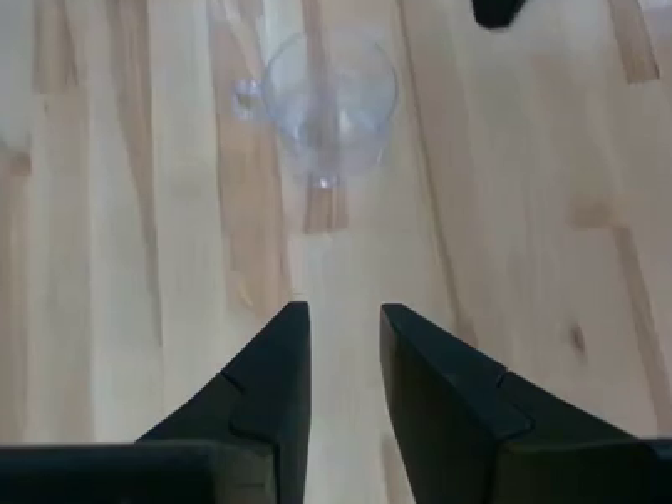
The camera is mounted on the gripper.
**Question:** Left or right of the claw is the handle?
**Answer:** Aligning the TCP with the handle requires a shift to the left.

**Question:** Still short of the handle after the jaws advance 60 cm straight ahead? Return a boolean.
**Answer:** false

